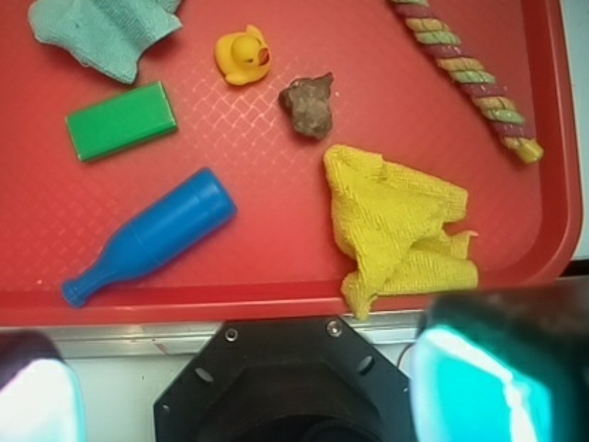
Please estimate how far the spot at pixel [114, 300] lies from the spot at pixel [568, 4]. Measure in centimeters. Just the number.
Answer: 36.4
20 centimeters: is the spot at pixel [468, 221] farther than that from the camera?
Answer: yes
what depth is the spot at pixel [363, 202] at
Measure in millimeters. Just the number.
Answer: 279
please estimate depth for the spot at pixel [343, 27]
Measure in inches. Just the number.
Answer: 11.7
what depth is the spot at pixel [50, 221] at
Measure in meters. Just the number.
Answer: 0.277
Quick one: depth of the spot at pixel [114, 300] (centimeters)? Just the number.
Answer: 27.1
